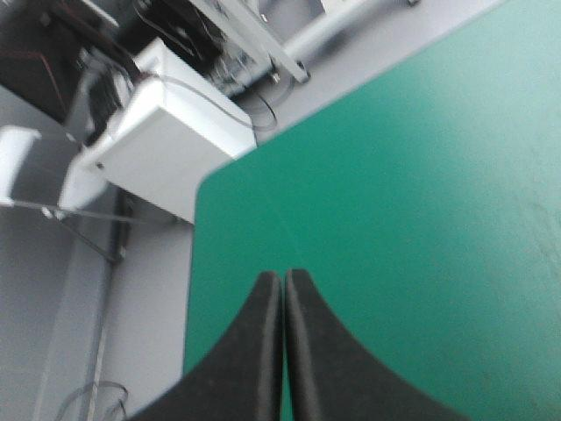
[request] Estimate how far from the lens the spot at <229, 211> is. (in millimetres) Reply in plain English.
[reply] The spot at <229, 211> sits 577 mm from the camera.
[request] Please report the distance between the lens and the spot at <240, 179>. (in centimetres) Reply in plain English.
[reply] In this image, the depth of the spot at <240, 179> is roughly 59.4 cm.
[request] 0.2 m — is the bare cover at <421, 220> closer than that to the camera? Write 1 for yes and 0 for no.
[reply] 0
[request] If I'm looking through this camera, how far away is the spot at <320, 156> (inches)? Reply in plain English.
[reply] The camera sees the spot at <320, 156> at a depth of 20.4 in.
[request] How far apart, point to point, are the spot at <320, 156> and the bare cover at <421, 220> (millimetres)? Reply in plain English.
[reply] A string stretched from the spot at <320, 156> to the bare cover at <421, 220> would measure 160 mm.
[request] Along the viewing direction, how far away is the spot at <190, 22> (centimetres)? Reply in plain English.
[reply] The z-distance from the camera to the spot at <190, 22> is 172.6 cm.
